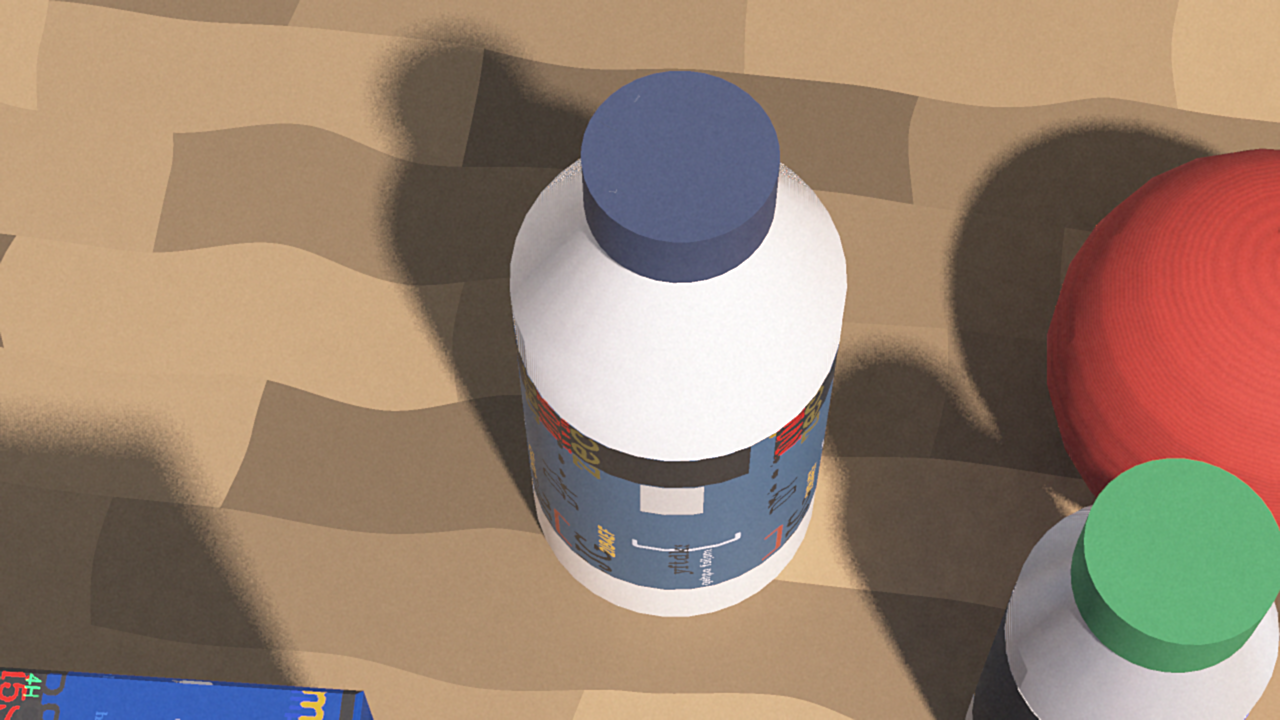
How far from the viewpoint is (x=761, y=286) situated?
0.375 meters

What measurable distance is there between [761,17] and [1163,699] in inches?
8.10

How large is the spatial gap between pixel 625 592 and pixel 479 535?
0.111ft

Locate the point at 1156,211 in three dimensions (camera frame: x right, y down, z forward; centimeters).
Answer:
(9.3, -2.7, 43.1)

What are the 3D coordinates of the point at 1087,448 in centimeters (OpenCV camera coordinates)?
(8.1, 1.6, 43.6)

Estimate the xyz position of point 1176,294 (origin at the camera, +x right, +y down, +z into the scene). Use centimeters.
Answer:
(9.3, -1.1, 41.8)

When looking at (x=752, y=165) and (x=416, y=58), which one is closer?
(x=752, y=165)

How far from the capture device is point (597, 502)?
0.422m

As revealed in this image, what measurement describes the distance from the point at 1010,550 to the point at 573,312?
12.9 cm

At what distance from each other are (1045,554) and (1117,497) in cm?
2.6

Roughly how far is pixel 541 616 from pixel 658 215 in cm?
13.0

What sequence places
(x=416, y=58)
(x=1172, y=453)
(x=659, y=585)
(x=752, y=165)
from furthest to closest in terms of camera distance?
(x=416, y=58), (x=659, y=585), (x=1172, y=453), (x=752, y=165)

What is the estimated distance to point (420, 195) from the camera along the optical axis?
50.5 cm

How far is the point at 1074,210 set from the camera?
50.3cm

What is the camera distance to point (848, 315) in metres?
0.492

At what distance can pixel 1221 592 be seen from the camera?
358 millimetres

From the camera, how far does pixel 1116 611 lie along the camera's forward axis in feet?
1.169

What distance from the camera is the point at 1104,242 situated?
0.437 meters

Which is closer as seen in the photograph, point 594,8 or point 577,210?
point 577,210

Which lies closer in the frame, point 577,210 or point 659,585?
point 577,210

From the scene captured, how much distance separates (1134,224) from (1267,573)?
0.303 feet

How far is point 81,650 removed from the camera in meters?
0.462

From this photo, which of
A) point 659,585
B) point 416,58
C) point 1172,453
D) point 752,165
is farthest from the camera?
point 416,58
